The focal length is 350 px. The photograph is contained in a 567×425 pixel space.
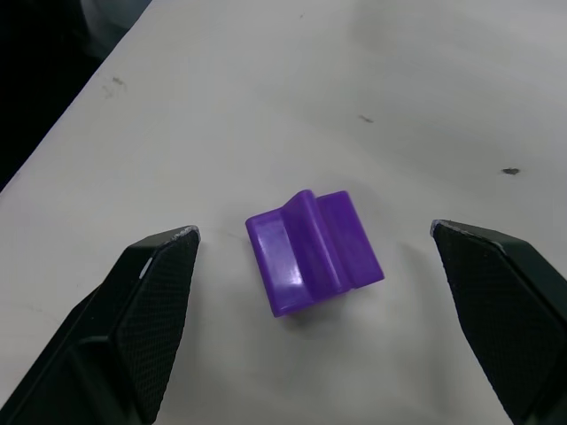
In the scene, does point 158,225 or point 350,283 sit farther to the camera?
point 158,225

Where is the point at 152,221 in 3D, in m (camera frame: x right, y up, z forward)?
(-0.042, -0.004, 0.112)

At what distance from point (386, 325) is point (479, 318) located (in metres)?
0.03

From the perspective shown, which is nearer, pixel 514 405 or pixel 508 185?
pixel 514 405

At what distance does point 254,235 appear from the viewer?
9.4cm

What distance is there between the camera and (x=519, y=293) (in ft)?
0.21

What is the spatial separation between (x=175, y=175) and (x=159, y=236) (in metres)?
0.04

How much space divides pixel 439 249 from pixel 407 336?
3.0 cm

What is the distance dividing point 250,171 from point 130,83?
0.06 m

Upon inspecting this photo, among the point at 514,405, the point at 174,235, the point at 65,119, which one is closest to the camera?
the point at 514,405

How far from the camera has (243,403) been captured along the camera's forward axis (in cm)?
9.6

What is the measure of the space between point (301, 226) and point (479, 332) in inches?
1.93

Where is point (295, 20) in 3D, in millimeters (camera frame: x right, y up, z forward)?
(5, 83, 151)

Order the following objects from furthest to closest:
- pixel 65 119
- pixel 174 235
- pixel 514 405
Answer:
pixel 65 119 > pixel 174 235 > pixel 514 405

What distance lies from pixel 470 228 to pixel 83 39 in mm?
341

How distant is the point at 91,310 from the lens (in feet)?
0.20

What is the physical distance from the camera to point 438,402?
3.95 inches

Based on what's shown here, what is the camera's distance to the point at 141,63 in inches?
5.34

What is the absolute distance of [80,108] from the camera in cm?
12.6

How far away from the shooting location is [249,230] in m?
0.10

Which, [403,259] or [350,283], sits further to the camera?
[403,259]

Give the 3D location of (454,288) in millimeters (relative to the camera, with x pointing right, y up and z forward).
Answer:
(46, -21, 93)

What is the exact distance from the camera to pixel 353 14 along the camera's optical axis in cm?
15.7
